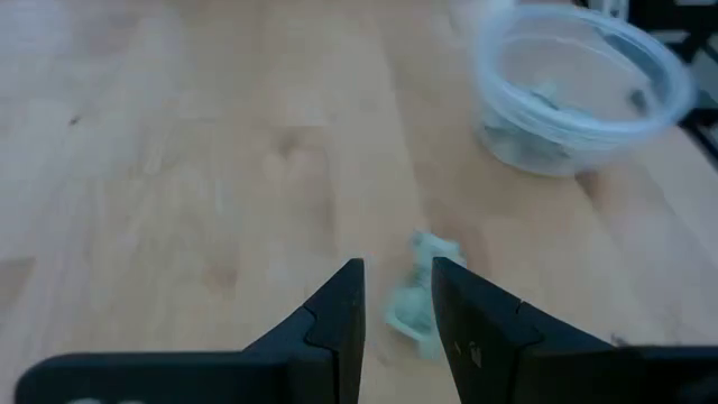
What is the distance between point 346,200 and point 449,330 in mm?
108

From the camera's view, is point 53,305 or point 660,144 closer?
point 53,305

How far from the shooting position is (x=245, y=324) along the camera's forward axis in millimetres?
150

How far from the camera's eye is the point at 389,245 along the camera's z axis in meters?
0.173

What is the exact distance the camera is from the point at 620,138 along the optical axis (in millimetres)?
169

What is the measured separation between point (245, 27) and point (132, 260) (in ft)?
0.631

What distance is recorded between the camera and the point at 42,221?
0.173 metres

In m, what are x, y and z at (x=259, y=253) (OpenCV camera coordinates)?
(-0.047, 0.022, 0.168)

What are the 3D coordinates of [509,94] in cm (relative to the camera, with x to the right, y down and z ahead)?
(7.1, -5.3, 17.3)

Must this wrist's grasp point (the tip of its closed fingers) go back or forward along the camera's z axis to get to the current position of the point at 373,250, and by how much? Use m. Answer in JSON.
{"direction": "forward", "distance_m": 0.062}

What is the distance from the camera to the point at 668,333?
0.509 feet

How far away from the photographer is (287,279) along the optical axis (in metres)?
0.162

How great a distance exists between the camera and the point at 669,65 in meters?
0.188

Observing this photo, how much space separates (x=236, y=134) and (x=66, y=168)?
89 mm

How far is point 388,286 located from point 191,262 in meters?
0.090

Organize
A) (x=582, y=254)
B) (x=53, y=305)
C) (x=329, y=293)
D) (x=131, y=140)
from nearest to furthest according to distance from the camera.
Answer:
1. (x=329, y=293)
2. (x=53, y=305)
3. (x=582, y=254)
4. (x=131, y=140)

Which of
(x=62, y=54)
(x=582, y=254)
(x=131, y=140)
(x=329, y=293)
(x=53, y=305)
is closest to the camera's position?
(x=329, y=293)

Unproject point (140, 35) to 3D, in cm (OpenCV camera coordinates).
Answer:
(-16.0, -12.4, 26.1)

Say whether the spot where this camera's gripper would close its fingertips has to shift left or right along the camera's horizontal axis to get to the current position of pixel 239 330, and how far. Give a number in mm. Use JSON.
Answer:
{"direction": "left", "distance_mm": 60}

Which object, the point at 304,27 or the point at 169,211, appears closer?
the point at 169,211

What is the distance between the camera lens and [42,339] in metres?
0.144

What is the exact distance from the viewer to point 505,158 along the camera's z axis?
20.5cm

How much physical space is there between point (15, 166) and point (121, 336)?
0.401ft

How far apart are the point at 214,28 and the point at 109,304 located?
0.688ft

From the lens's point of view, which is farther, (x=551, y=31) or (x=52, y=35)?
(x=52, y=35)

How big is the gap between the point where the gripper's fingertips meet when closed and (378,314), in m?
0.053

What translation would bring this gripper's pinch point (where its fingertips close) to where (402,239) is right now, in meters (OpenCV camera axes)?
(0.009, -0.003, 0.066)
